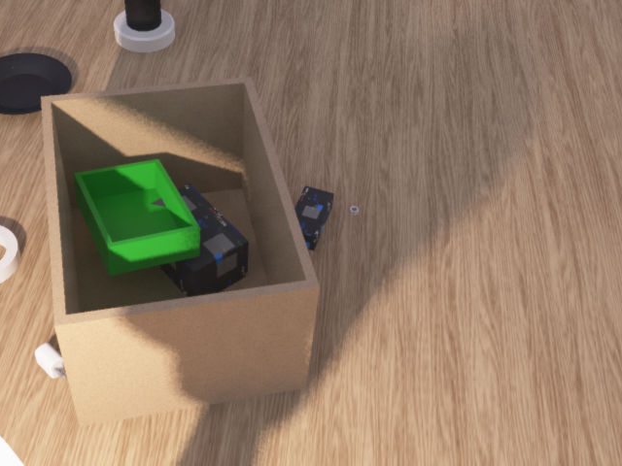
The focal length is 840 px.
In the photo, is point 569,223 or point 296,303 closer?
point 296,303

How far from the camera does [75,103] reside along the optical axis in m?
1.17

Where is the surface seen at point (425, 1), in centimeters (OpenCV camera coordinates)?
(24.4, -49.5, 180.6)

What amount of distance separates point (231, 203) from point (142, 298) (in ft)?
0.76

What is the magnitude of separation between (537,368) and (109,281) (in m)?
0.63

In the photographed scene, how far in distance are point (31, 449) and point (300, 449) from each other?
0.34 meters

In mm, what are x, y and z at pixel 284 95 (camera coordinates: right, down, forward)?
(-50, -254, 1557)

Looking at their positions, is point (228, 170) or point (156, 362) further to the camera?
point (228, 170)

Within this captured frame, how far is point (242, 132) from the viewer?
50.82 inches

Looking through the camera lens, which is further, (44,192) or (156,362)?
(44,192)

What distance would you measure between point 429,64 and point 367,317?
0.64m

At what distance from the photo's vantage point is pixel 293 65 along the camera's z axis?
1620 millimetres

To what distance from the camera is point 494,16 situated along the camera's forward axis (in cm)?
178.5

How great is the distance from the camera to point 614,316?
126.7 centimetres

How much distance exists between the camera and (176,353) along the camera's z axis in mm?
1006

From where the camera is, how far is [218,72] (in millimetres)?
1589

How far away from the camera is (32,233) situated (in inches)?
50.57
